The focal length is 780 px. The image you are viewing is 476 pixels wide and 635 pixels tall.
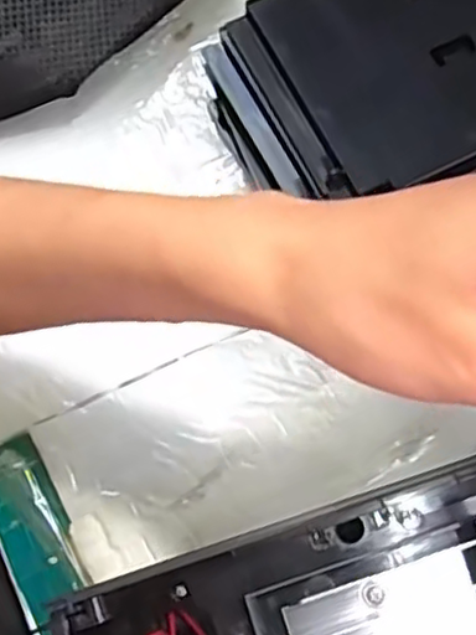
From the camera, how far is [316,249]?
0.20m

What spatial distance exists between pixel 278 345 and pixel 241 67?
0.15 m

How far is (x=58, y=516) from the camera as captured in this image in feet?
1.32

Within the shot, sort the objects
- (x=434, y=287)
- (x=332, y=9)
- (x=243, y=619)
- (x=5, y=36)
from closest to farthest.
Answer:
(x=434, y=287) < (x=243, y=619) < (x=332, y=9) < (x=5, y=36)

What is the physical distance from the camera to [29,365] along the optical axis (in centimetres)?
41.5

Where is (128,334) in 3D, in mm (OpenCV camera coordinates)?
(-57, 10, 417)

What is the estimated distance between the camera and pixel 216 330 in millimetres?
416

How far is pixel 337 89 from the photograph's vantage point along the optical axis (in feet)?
1.29

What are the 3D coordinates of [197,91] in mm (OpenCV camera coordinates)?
(-22, -130, 458)

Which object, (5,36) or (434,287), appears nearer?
(434,287)

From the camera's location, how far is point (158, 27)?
463 mm

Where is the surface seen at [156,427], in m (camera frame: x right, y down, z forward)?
(-0.041, 0.058, 0.405)

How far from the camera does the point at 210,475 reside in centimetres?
39.9

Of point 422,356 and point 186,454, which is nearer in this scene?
point 422,356

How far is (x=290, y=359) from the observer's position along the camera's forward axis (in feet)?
1.33

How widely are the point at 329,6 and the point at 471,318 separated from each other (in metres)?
0.28

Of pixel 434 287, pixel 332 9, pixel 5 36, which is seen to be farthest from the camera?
pixel 5 36

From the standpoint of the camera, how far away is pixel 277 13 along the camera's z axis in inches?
15.58

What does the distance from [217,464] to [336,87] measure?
0.20m

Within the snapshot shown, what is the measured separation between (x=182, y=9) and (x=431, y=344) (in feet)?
1.15

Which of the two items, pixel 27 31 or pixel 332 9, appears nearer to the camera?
pixel 332 9

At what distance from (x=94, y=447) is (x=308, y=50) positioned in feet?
0.76

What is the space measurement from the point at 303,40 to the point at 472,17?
3.48 inches
